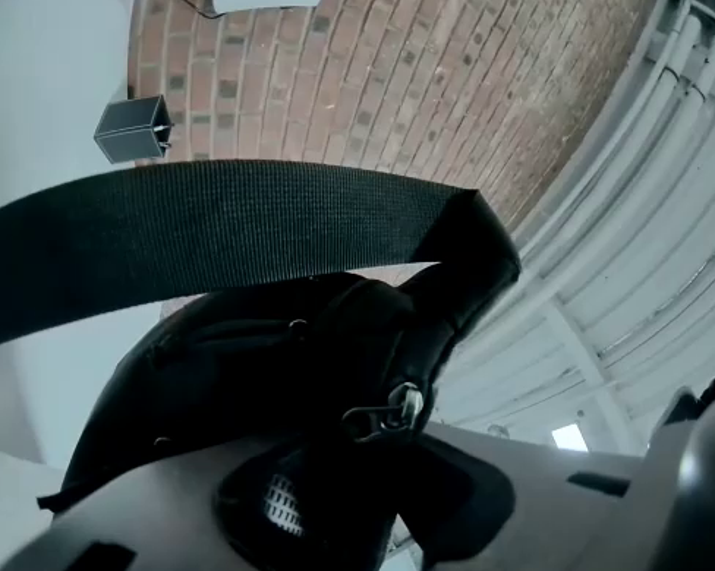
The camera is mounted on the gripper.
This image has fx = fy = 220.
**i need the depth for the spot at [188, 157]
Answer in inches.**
17.5in

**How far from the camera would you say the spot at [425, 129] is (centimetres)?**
62.4cm

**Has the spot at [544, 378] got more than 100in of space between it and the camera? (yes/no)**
no

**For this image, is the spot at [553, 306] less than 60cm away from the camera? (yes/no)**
no

